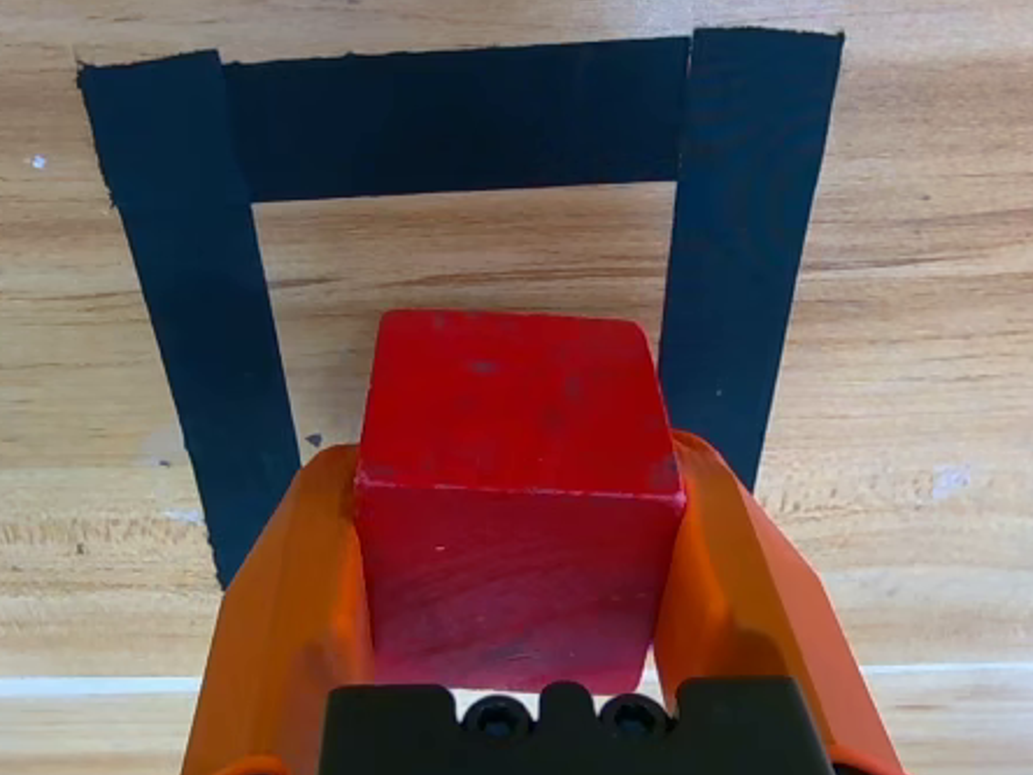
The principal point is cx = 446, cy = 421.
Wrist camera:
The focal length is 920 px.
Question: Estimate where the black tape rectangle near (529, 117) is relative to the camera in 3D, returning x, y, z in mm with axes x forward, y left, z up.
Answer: 126, -11, 42

